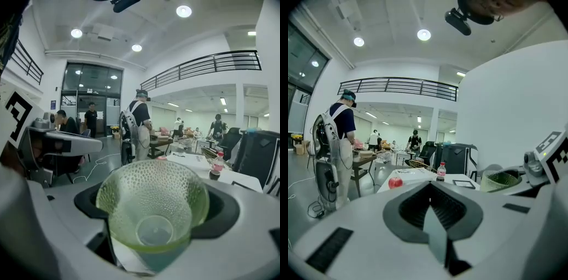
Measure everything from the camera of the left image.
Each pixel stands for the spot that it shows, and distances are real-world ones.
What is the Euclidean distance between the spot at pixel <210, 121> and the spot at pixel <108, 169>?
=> Straight line: 6.93 meters.
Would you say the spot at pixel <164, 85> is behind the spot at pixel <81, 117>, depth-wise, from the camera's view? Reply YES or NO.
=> NO
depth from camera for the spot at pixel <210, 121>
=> Maybe 4.79 meters.
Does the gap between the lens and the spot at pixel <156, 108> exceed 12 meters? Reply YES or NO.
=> NO
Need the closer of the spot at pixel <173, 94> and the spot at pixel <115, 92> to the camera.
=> The spot at pixel <173, 94> is closer to the camera.
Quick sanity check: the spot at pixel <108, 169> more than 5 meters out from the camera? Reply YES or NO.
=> NO
